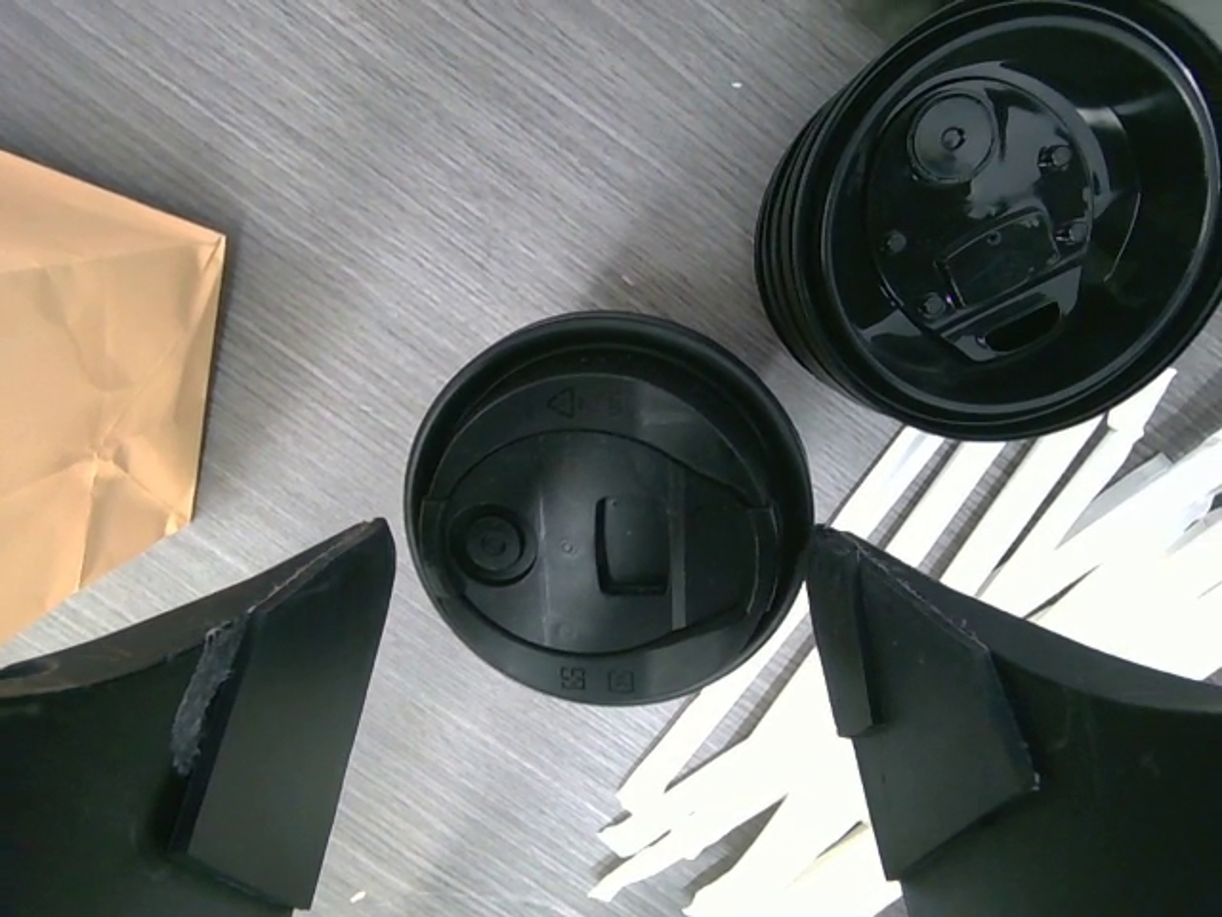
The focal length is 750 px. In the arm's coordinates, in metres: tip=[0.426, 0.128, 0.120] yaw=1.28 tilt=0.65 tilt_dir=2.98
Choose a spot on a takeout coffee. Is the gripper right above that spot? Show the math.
Takeout coffee: pixel (608, 507)
Going straight down, the gripper lands at: (599, 547)
Gap right in the image ≈ 0.003 m
Gap up in the image ≈ 0.011 m
Image right, in the arm's axes = (cos(yaw), sin(yaw)) = (cos(1.28), sin(1.28)) = (0.287, 0.958)
Image up, in the arm's axes = (-sin(yaw), cos(yaw)) = (-0.958, 0.287)
Move = gap right * image right + gap up * image up = 0.003 * (0.287, 0.958) + 0.011 * (-0.958, 0.287) = (-0.010, 0.006) m
New position = tip + move = (0.426, 0.128) + (-0.010, 0.006) = (0.416, 0.134) m
Distance to move = sqrt((-0.010)^2 + 0.006^2) = 0.012 m
Lined up (within 0.02 m)? 0.012 < 0.02, so yes
